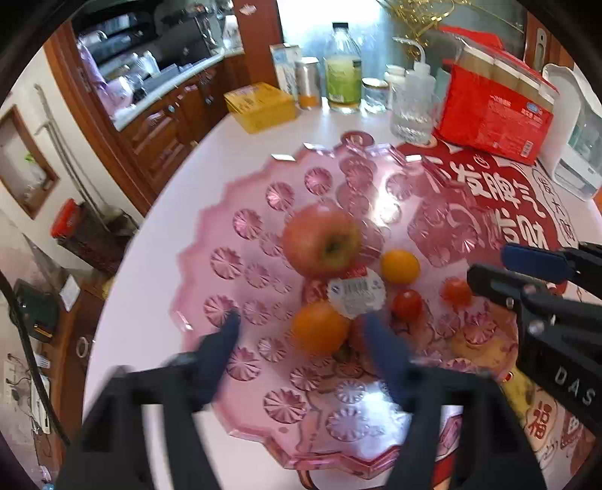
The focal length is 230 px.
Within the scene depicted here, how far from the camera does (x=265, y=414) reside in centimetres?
11.2

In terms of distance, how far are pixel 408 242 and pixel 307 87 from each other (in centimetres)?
37.2

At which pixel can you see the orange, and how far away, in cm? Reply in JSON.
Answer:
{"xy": [319, 327], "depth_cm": 15.7}

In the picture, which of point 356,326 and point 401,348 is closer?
point 401,348

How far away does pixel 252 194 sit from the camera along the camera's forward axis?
21.0cm

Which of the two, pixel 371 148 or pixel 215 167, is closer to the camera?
pixel 371 148

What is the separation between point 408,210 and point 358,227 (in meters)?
0.073

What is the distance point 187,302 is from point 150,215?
233 mm

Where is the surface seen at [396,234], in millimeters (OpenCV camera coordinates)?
(98, -21, 219)

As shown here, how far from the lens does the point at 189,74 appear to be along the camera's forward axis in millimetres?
1025

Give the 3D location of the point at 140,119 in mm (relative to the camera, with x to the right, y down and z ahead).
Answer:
(-799, -685, 807)

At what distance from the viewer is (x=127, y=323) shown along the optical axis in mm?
212

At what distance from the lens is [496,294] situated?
3.24 inches

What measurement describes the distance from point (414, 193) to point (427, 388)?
0.194 m

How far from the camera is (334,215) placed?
0.577ft

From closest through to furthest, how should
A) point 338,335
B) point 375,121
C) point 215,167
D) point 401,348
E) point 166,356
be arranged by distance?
point 401,348
point 338,335
point 166,356
point 215,167
point 375,121

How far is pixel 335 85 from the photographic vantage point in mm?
345

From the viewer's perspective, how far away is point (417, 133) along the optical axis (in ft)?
1.029
